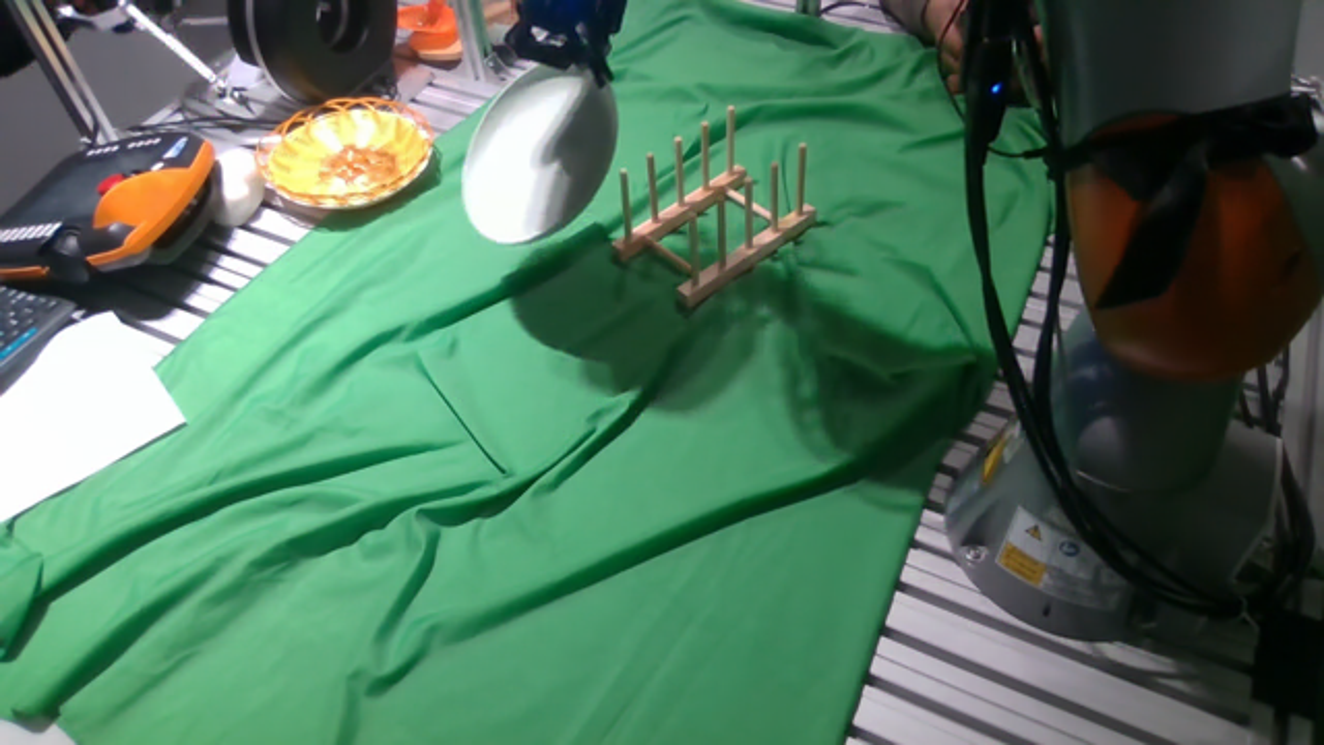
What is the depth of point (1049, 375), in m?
0.70
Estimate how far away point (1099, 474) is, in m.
0.66
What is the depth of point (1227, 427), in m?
0.65
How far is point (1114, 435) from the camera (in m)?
0.66
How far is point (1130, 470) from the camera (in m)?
0.66
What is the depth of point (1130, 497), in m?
0.66
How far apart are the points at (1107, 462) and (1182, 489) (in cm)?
5.2
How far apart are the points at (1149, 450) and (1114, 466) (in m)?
0.03
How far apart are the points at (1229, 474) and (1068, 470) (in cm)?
10.6
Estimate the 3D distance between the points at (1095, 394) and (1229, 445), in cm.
9.3
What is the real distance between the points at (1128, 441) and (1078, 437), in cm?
3.1
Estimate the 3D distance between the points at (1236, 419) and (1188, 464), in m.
0.04
